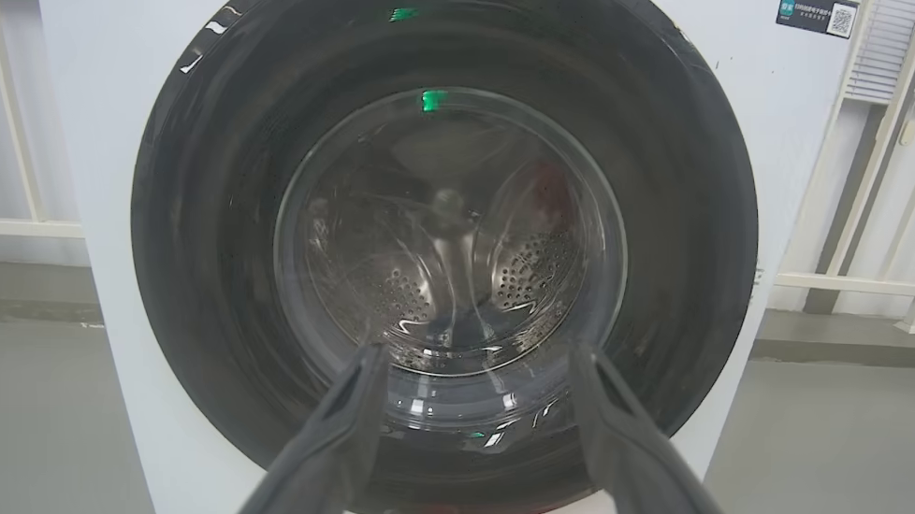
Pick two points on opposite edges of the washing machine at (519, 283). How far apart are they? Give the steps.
Real span ~ 57.4 cm
Edge pixels: (96, 283), (771, 283)
Span in pixels = 771 - 96 = 675 px
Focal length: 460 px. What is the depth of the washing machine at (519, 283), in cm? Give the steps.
Distance from the camera = focal length * real span / span in pixels = 460 * 57.4 / 675 = 39.1 cm
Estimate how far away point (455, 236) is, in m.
0.406
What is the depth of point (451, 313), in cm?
43.6
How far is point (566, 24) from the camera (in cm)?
28.9
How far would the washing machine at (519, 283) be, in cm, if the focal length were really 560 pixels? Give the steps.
Distance from the camera = focal length * real span / span in pixels = 560 * 57.4 / 675 = 47.6 cm
